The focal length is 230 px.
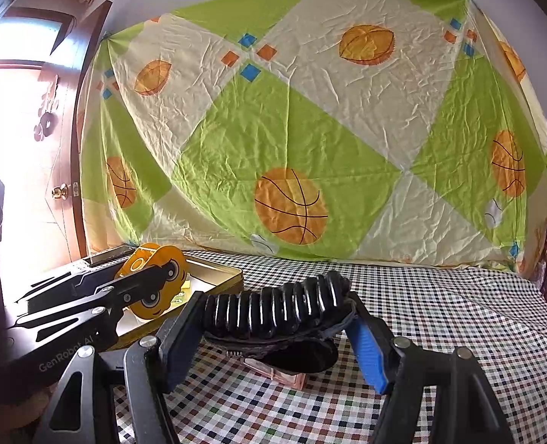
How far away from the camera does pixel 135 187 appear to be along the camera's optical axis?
586 mm

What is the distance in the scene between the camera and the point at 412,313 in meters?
0.285

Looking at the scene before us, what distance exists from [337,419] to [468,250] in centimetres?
47.0

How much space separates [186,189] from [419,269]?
0.574 m

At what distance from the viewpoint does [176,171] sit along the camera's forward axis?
1.770 feet

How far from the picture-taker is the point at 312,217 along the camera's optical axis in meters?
0.472

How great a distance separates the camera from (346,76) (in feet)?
1.321

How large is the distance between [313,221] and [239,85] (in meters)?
0.347

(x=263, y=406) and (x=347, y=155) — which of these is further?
(x=347, y=155)

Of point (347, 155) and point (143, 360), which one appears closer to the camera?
point (143, 360)

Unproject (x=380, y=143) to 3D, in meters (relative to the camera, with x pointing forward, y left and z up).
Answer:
(0.412, -0.212, 0.159)

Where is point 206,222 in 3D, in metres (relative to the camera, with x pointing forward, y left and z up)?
(0.568, 0.168, -0.001)

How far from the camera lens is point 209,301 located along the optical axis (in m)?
0.105

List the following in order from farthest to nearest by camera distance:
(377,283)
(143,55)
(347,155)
(143,55), (347,155), (377,283)

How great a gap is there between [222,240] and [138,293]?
1.471 ft

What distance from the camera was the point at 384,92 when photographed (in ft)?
1.274

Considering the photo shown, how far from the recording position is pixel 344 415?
14.1 centimetres

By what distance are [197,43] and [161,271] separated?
0.608 m

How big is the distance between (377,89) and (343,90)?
0.241 feet

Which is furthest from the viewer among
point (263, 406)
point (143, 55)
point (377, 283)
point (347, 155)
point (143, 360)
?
point (143, 55)

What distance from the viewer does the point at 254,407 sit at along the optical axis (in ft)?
0.517

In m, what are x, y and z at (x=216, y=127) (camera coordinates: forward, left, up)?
(0.484, 0.129, 0.213)

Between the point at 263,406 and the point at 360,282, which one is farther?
the point at 360,282
